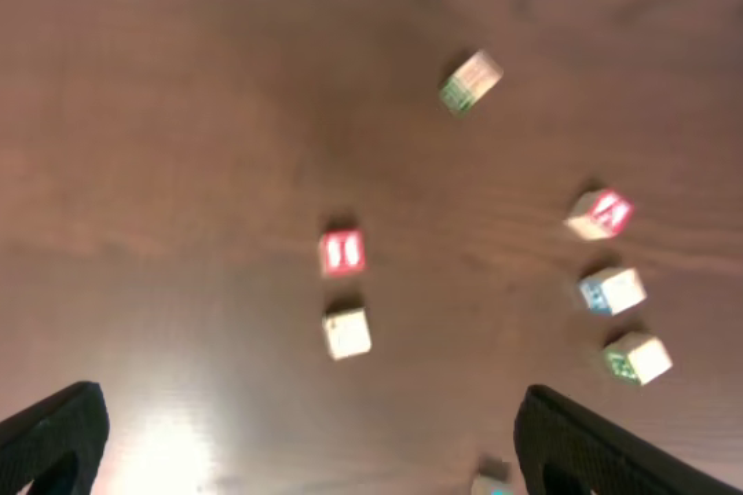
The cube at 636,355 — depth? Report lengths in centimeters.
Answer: Around 37 cm.
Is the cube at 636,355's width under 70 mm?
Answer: Yes.
